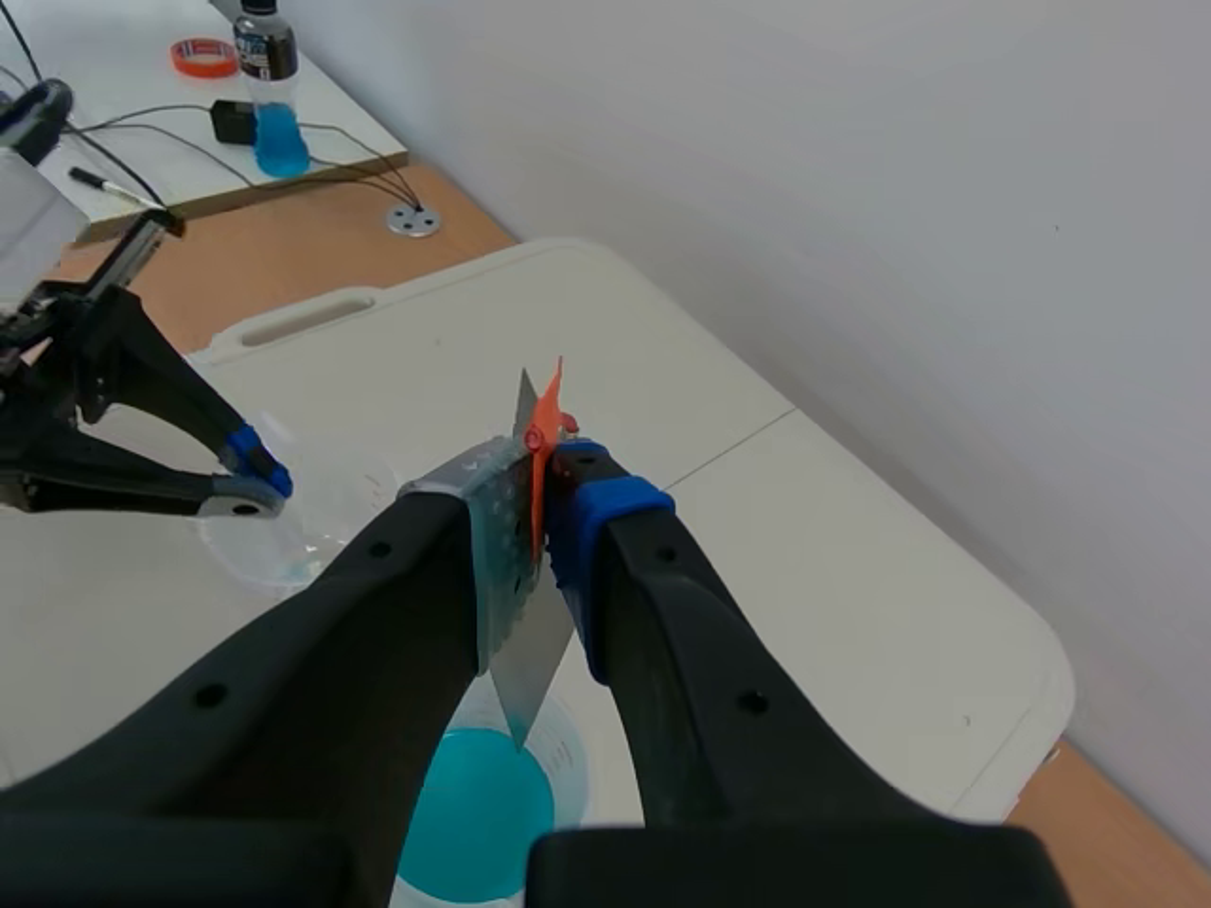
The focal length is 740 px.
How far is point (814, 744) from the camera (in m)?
0.061
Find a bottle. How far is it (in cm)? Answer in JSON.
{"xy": [267, 48], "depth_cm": 86.7}
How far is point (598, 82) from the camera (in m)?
0.782
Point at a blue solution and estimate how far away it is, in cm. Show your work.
Location: (279, 150)
Edges: (281, 104), (281, 176)
Span in the image = 176 − 104 = 72 px
Real span ≈ 9.0 cm
Distance from the camera = focal length × real span ÷ span in the image = 740 × 9.0 ÷ 72 = 92.5 cm
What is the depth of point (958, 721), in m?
0.445
